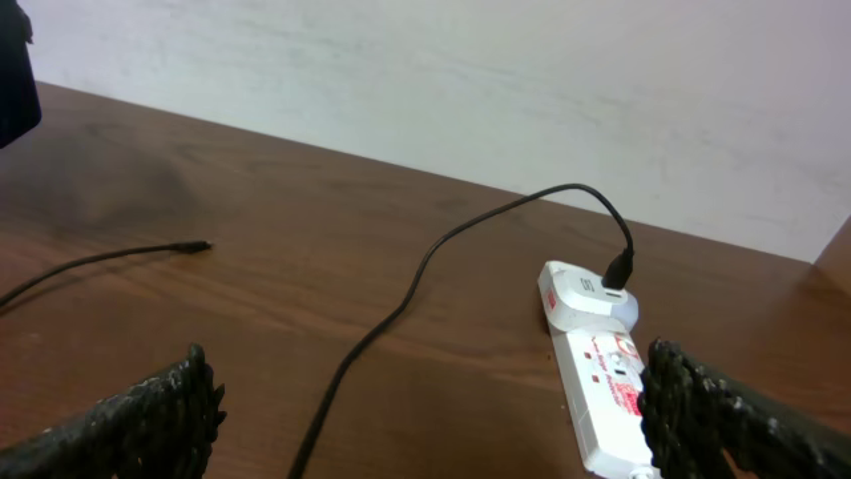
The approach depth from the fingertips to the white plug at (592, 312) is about 21.3 centimetres.
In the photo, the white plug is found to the right of the gripper.
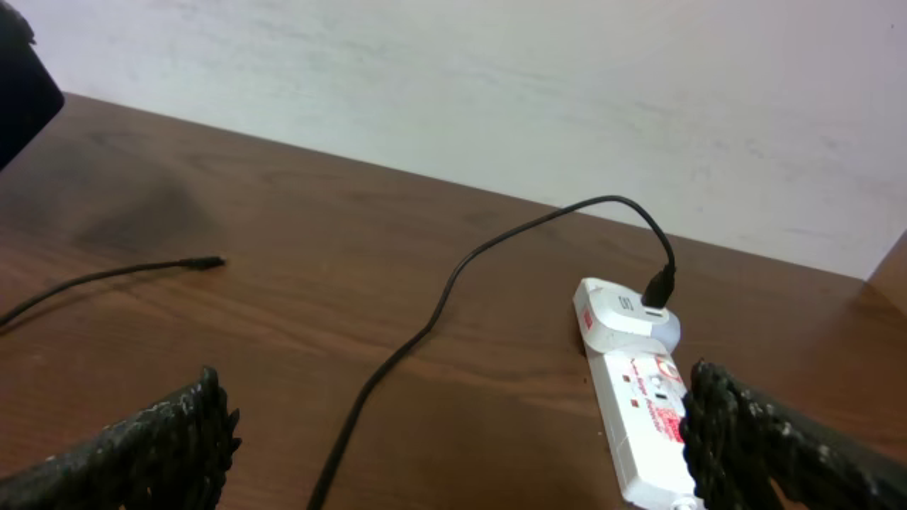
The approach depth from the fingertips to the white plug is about 21.3 centimetres.
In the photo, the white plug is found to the right of the gripper.
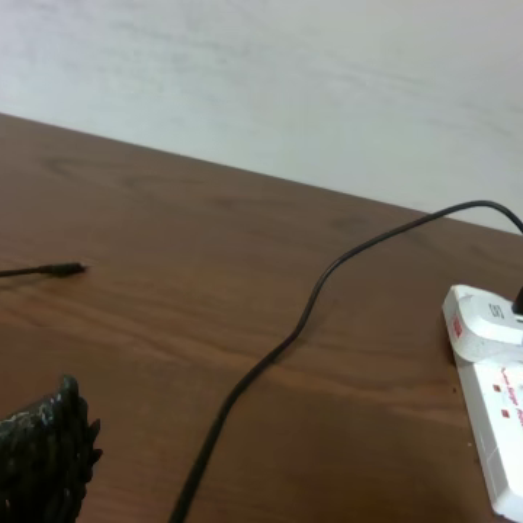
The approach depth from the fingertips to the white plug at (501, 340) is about 21.3 centimetres.
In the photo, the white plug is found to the right of the gripper.
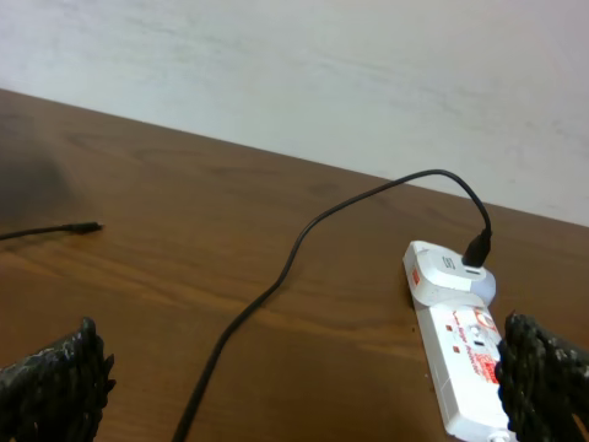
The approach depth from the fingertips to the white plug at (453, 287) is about 21.3 centimetres.
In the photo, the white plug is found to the right of the gripper.
